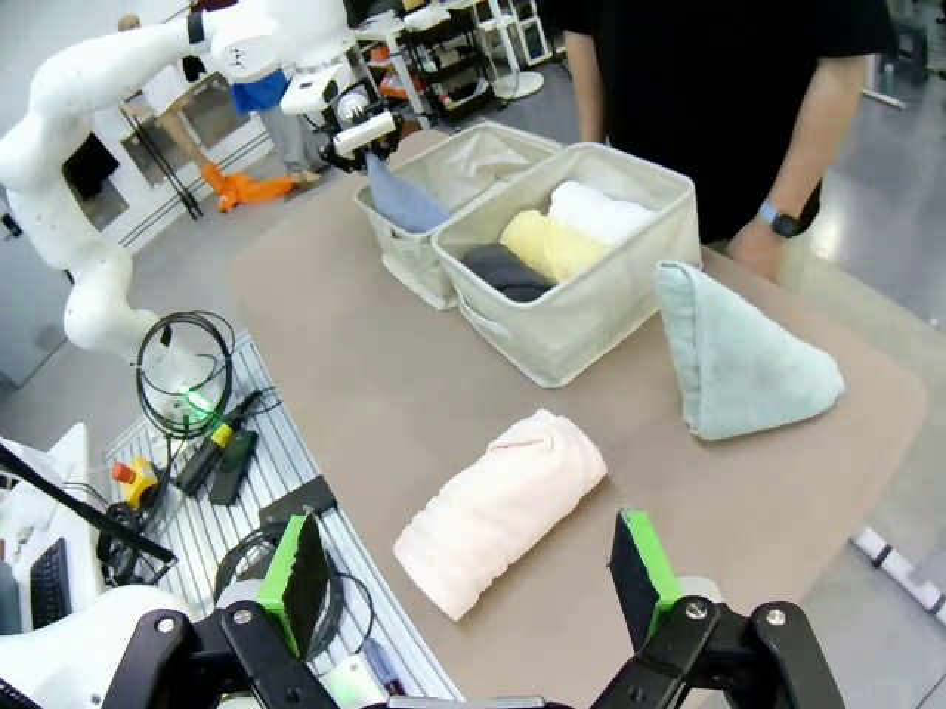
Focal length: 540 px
[INFO] max dimension of the pink towel seen at column 537, row 471: 8.4 inches.
[INFO] width across the pink towel seen at column 537, row 471: 3.8 inches.
[INFO] distance the mint-green towel seen at column 750, row 377 to the pink towel seen at column 537, row 471: 8.7 inches.
[INFO] estimated depth of the mint-green towel seen at column 750, row 377: 18.1 inches.
